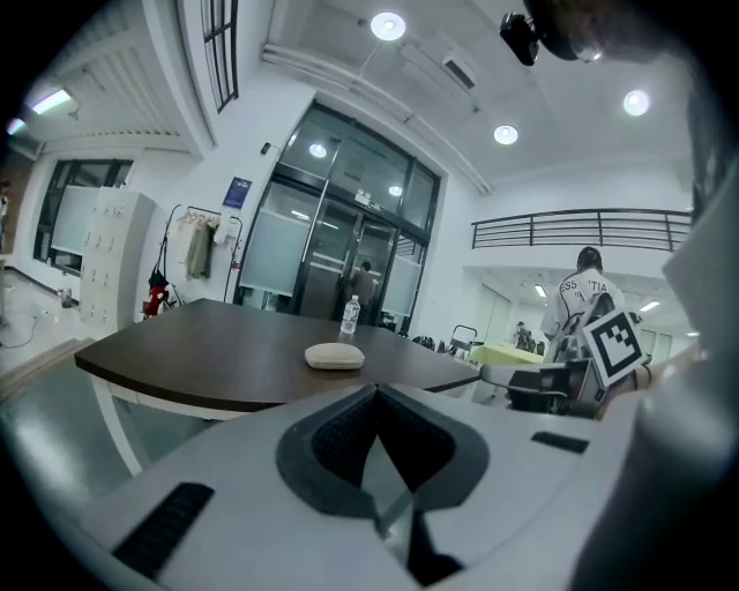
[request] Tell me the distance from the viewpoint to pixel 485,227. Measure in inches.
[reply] 155.2in
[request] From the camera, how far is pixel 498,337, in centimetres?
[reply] 583.4cm
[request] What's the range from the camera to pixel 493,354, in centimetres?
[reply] 148.3cm
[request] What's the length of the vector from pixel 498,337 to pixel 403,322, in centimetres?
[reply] 464.3cm
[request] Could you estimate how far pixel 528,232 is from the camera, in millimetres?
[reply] 3015mm
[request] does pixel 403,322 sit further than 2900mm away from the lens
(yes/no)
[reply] yes
